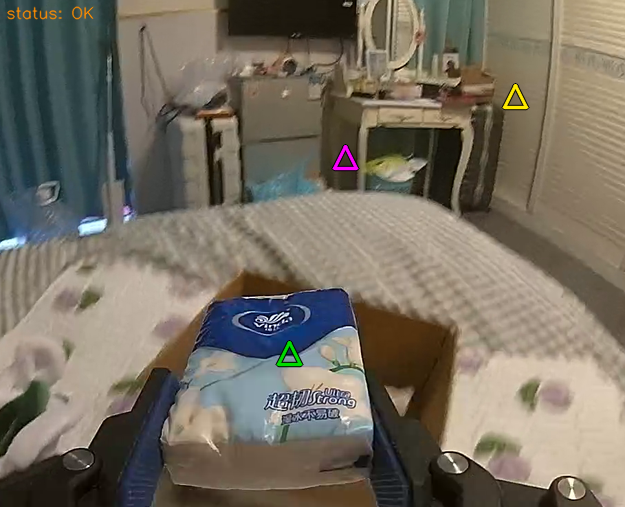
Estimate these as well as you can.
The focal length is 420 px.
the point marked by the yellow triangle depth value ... 7.7 ft
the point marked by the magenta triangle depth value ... 7.3 ft
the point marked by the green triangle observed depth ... 0.4 ft
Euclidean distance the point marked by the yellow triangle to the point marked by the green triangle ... 9.2 ft
